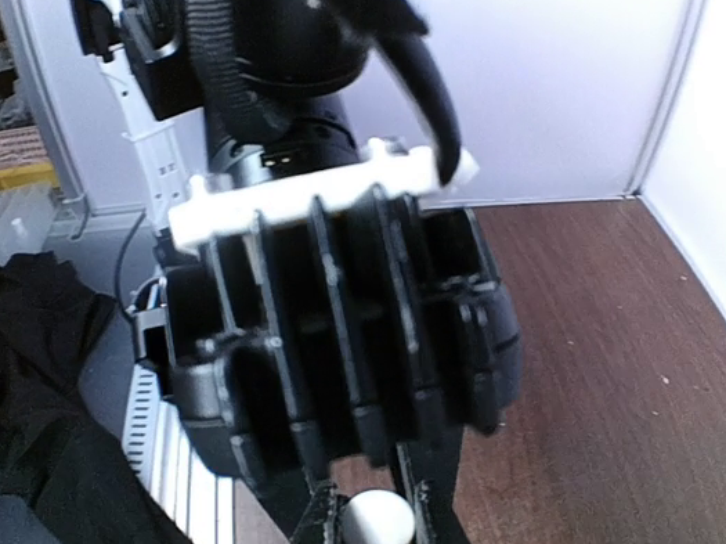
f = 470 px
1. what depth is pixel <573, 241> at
about 684 millimeters
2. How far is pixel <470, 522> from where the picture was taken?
about 408 millimeters
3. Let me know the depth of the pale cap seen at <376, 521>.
about 84 millimeters
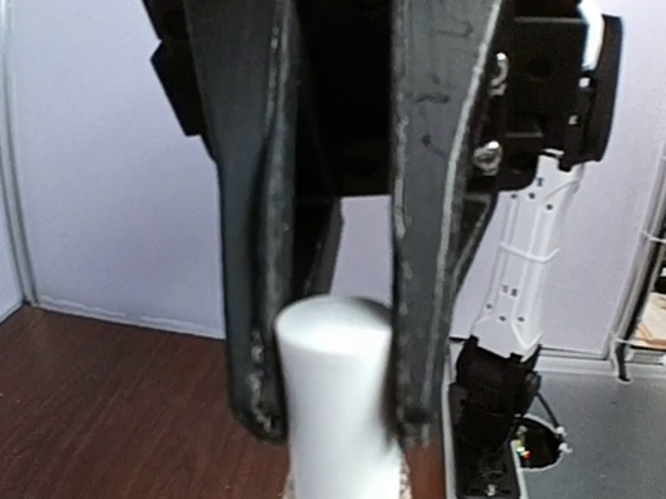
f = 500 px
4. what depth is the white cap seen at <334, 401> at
about 58 millimeters
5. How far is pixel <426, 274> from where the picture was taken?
about 59 millimeters
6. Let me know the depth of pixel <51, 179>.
about 729 millimeters
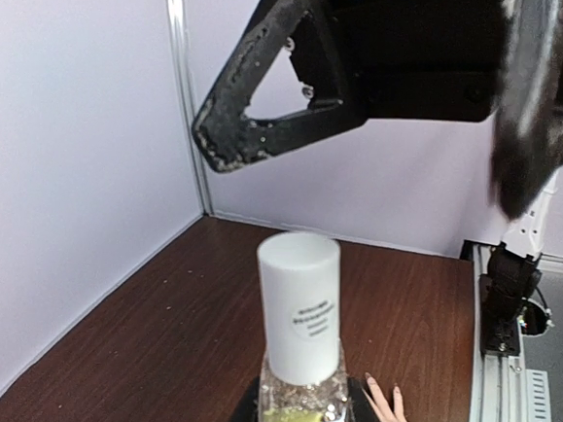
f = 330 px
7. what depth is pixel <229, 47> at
about 710 millimeters
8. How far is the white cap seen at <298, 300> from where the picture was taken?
about 60 millimeters
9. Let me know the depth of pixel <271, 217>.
about 868 millimeters
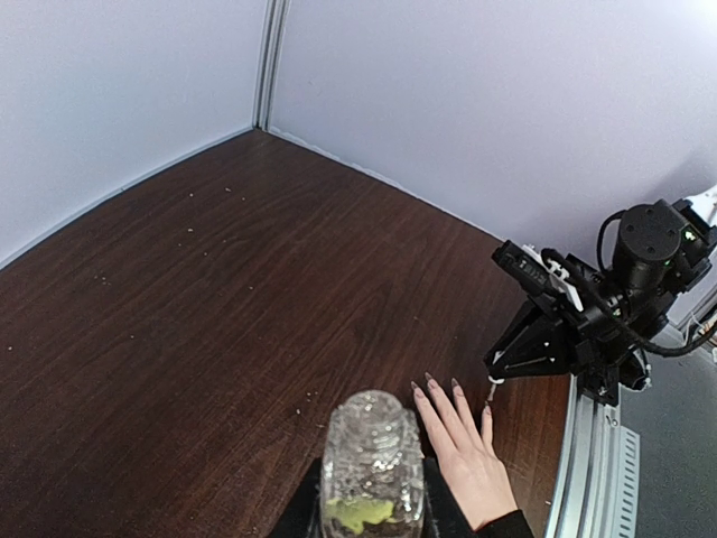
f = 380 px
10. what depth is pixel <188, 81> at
about 536 millimeters
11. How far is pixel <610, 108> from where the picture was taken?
about 475 millimeters
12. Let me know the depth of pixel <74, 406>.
about 267 millimeters
